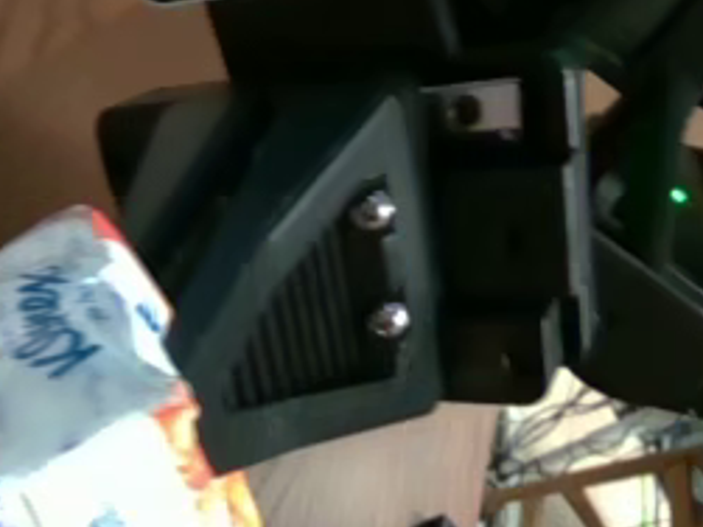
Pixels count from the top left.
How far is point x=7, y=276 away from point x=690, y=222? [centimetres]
The 3D distance between point x=7, y=276 and point x=690, y=222 comes to 20.8 centimetres.
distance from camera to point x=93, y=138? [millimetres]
The camera is separated from point x=93, y=138 by 526 millimetres.
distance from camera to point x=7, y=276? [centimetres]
Point x=7, y=276 appears at a camera distance of 11.0 centimetres.
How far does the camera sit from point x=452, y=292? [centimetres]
Looking through the camera, point x=452, y=292 is about 18.2 centimetres away.
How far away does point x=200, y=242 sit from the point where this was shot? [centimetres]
The range from the camera to point x=200, y=242 is 15.5 centimetres.
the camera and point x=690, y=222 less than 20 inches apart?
yep
